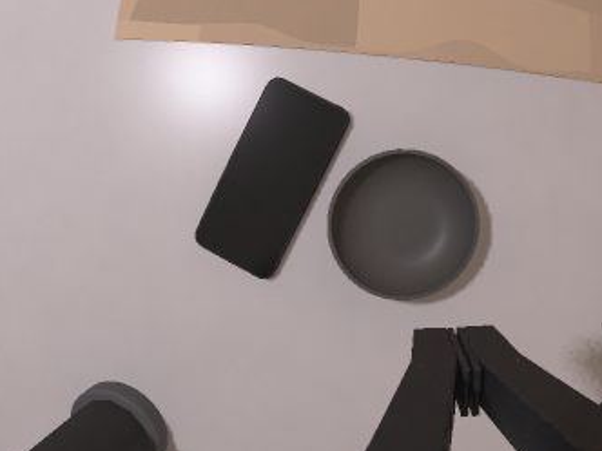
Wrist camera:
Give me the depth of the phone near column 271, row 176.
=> About 383 millimetres.
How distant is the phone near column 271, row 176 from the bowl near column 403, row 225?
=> They're about 105 millimetres apart.
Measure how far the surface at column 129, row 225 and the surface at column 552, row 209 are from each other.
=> It comes to 339 millimetres.
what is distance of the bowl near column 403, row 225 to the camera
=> Maybe 378 millimetres.
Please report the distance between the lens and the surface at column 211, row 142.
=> Roughly 396 millimetres from the viewpoint.
